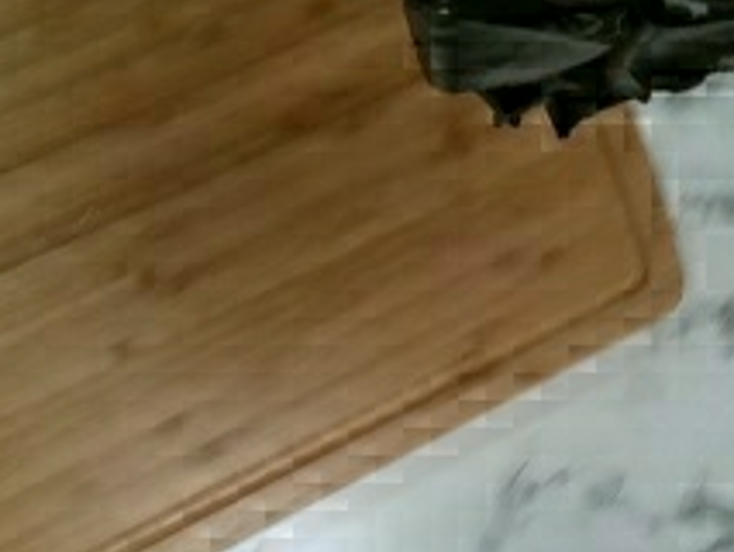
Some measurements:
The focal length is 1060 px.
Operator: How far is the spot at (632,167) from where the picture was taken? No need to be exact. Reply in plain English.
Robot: It's 46 cm away.
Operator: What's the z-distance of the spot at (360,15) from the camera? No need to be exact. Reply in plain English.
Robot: I'd say 46 cm.
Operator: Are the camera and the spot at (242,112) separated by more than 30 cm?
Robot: Yep.
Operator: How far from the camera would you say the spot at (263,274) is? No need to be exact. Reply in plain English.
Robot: 43 cm or so.
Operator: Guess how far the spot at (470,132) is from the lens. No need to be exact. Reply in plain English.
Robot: Somewhere near 45 cm.
